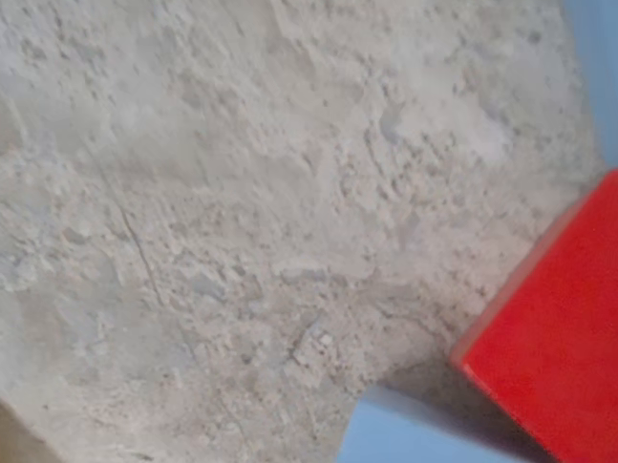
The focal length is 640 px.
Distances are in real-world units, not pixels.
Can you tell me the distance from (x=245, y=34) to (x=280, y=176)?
24 mm

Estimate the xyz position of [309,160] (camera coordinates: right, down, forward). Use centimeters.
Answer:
(0.1, -1.0, 12.2)

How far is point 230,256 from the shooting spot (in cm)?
12.2

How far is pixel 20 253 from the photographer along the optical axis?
13.0cm

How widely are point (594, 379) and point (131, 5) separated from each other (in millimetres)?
102

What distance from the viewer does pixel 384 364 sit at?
11.4cm

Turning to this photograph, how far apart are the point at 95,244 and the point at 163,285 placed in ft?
0.05

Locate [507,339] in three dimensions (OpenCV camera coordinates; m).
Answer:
(0.027, 0.014, 0.084)

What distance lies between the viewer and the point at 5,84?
0.446 feet

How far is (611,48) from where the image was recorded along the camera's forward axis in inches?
3.91

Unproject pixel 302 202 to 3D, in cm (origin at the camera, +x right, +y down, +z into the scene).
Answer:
(-0.1, -0.3, 12.1)

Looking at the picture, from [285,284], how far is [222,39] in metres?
0.04

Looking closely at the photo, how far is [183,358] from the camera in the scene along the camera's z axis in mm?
121

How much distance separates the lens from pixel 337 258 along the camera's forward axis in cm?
11.8

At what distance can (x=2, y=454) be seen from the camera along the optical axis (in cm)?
12.5

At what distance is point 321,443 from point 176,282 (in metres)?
0.04

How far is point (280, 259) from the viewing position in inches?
4.75
